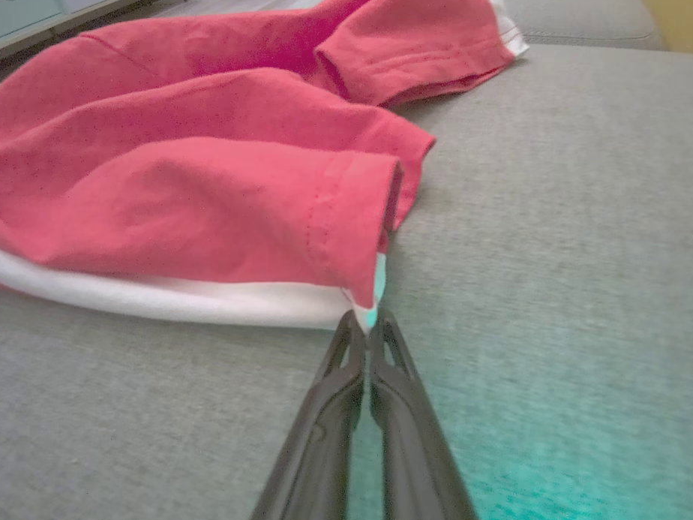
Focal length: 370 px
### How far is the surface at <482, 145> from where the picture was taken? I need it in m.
0.168m.

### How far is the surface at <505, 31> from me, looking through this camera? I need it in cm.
23.8cm.

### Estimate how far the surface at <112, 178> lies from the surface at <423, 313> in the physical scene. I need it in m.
0.123m.

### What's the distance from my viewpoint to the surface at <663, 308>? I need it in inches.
4.0in.

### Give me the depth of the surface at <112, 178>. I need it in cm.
14.2cm.

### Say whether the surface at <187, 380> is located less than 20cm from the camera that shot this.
Yes.

